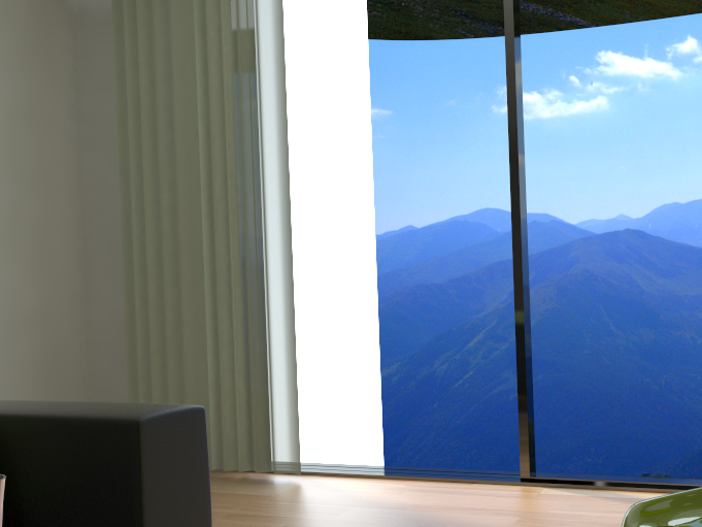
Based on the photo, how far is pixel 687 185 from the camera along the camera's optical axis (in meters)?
9.52

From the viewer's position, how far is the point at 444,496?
3802mm

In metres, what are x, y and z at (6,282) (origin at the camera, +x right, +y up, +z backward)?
(-1.68, -0.09, -4.58)

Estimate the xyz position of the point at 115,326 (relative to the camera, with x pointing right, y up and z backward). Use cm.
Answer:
(-125, -34, -495)

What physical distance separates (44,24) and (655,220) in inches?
268

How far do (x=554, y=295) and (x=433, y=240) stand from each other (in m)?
1.47

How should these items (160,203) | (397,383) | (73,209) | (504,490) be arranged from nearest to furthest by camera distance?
1. (504,490)
2. (160,203)
3. (73,209)
4. (397,383)

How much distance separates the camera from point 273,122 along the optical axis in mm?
4388

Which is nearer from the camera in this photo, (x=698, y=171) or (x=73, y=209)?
(x=73, y=209)

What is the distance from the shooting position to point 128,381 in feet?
15.6

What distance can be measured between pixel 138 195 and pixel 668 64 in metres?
6.84

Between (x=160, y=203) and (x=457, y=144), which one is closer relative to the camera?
(x=160, y=203)

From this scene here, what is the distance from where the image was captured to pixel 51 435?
206 cm

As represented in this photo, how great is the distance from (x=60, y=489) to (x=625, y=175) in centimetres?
865

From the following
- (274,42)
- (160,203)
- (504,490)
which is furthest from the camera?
(160,203)

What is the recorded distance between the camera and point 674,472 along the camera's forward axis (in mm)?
9507

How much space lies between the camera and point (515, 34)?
13.3 feet

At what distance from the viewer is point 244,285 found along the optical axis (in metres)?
4.48

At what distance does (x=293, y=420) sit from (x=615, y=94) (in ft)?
22.4

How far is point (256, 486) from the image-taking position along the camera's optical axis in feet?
13.8

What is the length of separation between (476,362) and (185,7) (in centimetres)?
641

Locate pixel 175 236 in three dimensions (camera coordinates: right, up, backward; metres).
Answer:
(-0.88, 0.13, -4.65)
